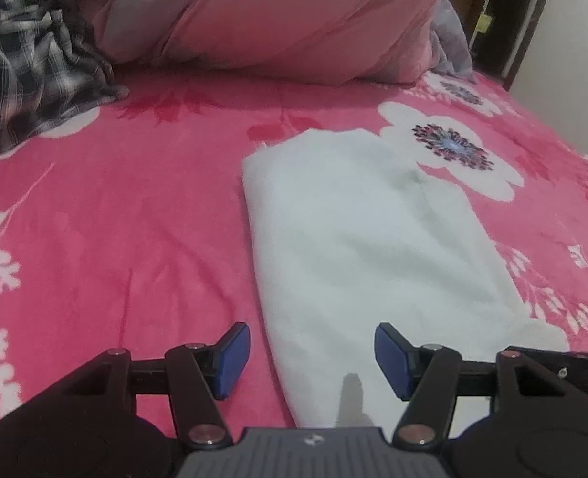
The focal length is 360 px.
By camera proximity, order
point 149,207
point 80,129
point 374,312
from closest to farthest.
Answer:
point 374,312
point 149,207
point 80,129

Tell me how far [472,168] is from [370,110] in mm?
171

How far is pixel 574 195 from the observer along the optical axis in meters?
0.482

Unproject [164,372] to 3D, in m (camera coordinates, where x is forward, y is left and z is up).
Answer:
(0.091, 0.036, -0.037)

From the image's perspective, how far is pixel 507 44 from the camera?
2.076 metres

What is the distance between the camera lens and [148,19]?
366 mm

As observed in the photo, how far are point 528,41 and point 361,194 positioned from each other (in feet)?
7.118

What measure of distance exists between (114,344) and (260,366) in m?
0.083

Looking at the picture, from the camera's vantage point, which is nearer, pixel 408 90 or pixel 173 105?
pixel 173 105

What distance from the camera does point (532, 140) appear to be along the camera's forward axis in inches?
25.11

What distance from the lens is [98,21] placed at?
36.4 cm

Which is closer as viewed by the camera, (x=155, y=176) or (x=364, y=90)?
(x=155, y=176)

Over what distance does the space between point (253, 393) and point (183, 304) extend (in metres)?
0.067

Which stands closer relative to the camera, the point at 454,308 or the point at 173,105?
the point at 454,308

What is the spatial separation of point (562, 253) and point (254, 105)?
0.422m

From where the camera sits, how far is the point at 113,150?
1.019 feet

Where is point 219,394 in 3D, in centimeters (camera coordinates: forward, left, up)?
(10.0, 2.3, -4.7)

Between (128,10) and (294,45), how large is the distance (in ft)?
0.780

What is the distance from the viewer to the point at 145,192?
0.895 ft

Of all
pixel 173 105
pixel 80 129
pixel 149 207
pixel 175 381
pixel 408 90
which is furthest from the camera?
pixel 408 90

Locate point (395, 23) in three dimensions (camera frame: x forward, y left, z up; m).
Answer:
(0.458, -0.150, 0.330)

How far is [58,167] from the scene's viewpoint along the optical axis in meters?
0.278

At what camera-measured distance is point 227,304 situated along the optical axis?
0.210 metres
